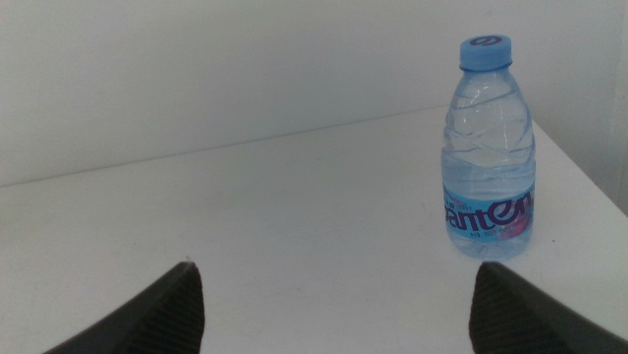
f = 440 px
### In terms of distance from the camera, by what margin does pixel 147,168 exceed pixel 359,330? In centimeters, please.
About 31.8 cm

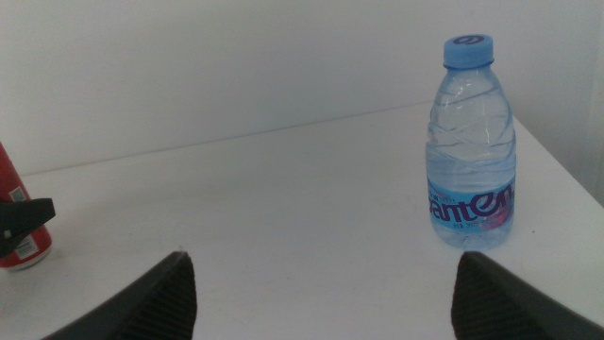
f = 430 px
### In terms of distance from the camera, by what margin does pixel 226,166 exceed pixel 334,305? In centimeters, please.
About 24.0 cm

